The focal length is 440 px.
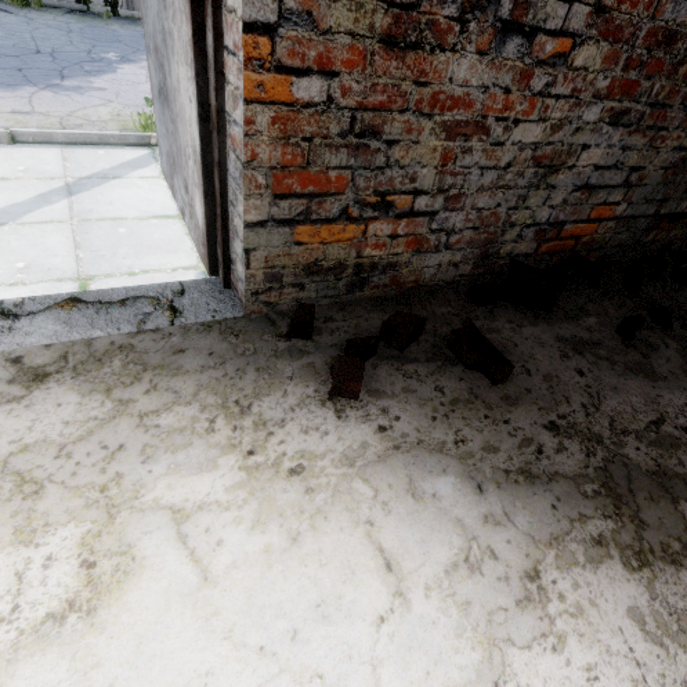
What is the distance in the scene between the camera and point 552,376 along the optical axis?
1.88 m

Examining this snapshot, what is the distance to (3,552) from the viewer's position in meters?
1.06

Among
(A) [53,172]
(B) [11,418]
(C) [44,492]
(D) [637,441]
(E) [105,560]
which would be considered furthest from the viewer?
(A) [53,172]

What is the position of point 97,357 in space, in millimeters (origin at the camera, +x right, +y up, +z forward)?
(-854, -56, 1581)

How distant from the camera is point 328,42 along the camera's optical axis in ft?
4.52

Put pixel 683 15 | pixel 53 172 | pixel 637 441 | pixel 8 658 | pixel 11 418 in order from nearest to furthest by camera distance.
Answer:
pixel 8 658, pixel 11 418, pixel 637 441, pixel 683 15, pixel 53 172

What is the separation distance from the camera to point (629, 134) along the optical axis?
2.18 m

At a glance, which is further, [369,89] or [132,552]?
[369,89]

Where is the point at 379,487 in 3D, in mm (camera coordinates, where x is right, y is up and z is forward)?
(113, -450, 1337)

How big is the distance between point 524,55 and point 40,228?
4.36 metres

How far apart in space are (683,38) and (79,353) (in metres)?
2.75

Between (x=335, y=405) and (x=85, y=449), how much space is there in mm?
775

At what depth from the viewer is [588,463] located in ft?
5.02

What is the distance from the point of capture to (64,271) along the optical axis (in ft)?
12.8

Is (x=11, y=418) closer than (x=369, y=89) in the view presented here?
Yes

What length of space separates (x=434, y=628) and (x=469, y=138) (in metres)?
1.71

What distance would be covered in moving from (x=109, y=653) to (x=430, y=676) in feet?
2.35

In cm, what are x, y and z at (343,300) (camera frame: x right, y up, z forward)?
(0, 19, 207)

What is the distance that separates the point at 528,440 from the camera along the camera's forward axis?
158 centimetres

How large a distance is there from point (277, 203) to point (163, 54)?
3.16ft

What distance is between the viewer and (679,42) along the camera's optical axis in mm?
1941

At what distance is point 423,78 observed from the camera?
157 centimetres

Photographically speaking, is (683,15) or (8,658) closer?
(8,658)
